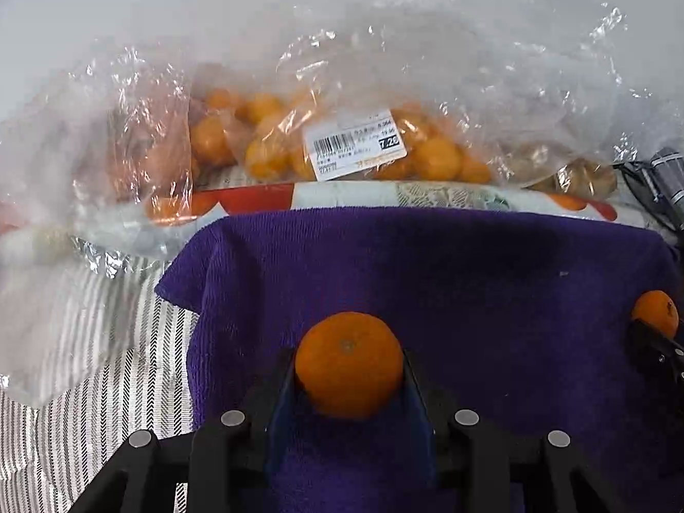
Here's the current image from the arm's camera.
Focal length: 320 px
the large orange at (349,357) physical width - 3.5cm
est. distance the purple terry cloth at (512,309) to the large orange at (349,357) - 10.8cm
